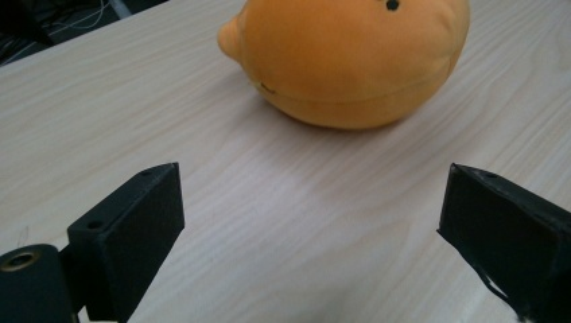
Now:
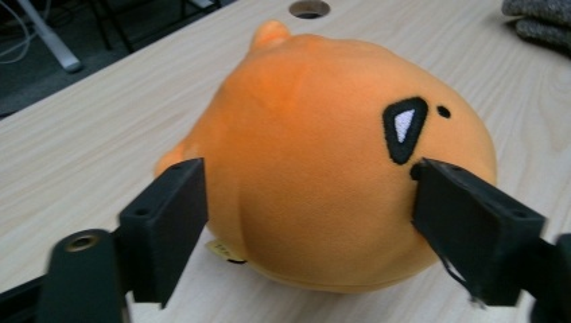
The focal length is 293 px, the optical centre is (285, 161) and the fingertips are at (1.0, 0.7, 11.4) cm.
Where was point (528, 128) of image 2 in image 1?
[540, 52]
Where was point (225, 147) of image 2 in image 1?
out of view
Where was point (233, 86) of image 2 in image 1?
out of view
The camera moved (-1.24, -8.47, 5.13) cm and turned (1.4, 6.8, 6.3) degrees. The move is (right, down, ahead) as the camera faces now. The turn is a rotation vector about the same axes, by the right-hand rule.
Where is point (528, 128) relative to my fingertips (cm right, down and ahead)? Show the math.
Match in image 1: (540, 52)
Lens distortion: small
Corrected for the turn = (540, 52) rotated by (-1.4, -6.8, -6.3) degrees = (471, 46)
Disparity in y = 46 - 128 = -82 px
Pixels from centre = 46 - 161 = -115 px
Depth = (focal length × move down - pixels from centre × move ahead) / disparity = (293 × (-8.47) - (-115) × 5.13) / (-82) = (-2481.71 - (-589.95)) / (-82) = -1891.76 / (-82) = 23.1 cm
Right of the camera ≈ 19.4 cm
Down from the camera ≈ -2.6 cm
Offset = (right, down, depth) - fingertips = (19.4, -2.6, 23.1) - (1.0, 0.7, 11.4) = (18.4, -3.3, 11.7) cm
Between the fingers? no
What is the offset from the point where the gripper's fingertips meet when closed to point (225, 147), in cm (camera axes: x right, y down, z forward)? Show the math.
Match in image 1: out of view, so can't triangulate
Depth by eye ≈ 10.2 cm
Right of the camera = (x - centre x) × depth / focal length = (225 - 285) × 10.2 / 293 = -2.1 cm
Down from the camera = (y - centre y) × depth / focal length = (147 - 161) × 10.2 / 293 = -0.5 cm
Offset = (right, down, depth) - fingertips = (-2.1, -0.5, 10.2) - (1.0, 0.7, 11.4) = (-3.1, -1.2, -1.2) cm
Between the fingers? maybe
